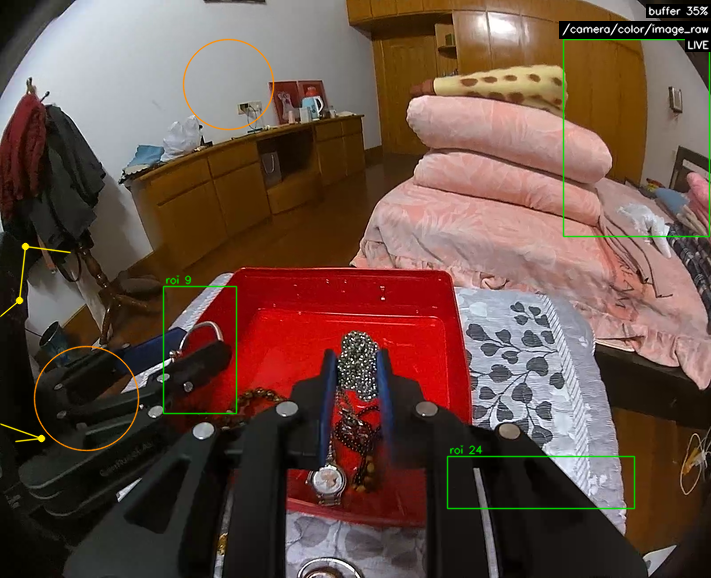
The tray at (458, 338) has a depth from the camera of 22 cm.
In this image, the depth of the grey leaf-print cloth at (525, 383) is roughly 22 cm.
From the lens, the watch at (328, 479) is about 17 cm away.
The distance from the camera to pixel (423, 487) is 16 cm.
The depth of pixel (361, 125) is 239 cm.
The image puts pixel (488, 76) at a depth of 56 cm.
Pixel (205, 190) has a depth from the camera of 133 cm.
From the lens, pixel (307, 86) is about 217 cm away.
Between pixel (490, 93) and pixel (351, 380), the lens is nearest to pixel (351, 380).
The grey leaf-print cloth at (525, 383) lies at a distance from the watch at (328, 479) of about 20 cm.
